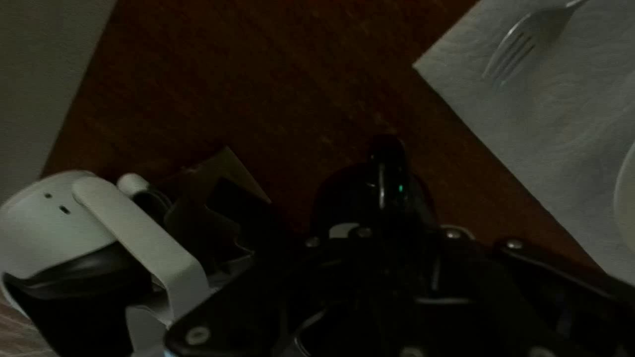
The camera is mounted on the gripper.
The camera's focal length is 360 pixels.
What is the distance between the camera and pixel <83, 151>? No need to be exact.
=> It's roughly 0.34 m from the lens.
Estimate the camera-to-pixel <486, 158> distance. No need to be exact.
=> Depth: 0.28 m.
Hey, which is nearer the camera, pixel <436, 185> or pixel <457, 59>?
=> Should be pixel <457, 59>.
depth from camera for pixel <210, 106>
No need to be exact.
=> That's 0.29 m.
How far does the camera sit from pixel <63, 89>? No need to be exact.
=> I'd estimate 0.30 m.
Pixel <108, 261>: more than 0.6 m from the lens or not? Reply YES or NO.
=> NO
